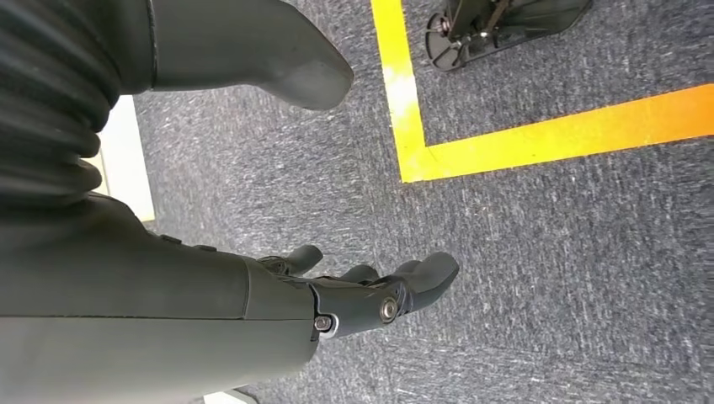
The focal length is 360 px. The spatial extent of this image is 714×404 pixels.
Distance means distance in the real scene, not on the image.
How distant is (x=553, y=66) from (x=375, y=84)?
1.035 ft

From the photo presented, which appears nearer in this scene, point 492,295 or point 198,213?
point 492,295

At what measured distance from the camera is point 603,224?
0.52 meters

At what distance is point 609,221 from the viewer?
519mm

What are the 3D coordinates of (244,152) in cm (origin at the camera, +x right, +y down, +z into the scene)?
(-30.8, -15.0, 100.3)

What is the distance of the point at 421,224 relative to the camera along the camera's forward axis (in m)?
0.70

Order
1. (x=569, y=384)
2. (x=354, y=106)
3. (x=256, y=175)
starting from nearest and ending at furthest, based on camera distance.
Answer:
(x=569, y=384) → (x=354, y=106) → (x=256, y=175)

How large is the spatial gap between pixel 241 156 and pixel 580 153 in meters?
0.81

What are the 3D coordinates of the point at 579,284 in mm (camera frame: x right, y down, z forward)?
(345, 120, 554)

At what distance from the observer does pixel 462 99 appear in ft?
2.03

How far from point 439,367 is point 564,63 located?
1.926 feet

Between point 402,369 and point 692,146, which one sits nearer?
point 692,146

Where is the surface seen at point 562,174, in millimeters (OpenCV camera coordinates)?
(313, -49, 547)

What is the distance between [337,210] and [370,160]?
15.0 cm

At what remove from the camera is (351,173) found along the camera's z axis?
789mm

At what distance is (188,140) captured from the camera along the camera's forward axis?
117.0cm

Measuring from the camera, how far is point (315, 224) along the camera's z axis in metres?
0.88

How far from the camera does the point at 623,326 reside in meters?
0.53

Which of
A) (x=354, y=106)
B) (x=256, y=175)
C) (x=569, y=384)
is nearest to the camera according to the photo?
(x=569, y=384)

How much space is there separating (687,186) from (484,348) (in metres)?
0.40

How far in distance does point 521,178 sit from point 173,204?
116.3 centimetres

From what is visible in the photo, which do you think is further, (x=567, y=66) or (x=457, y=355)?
(x=457, y=355)

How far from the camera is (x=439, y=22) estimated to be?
0.60 m
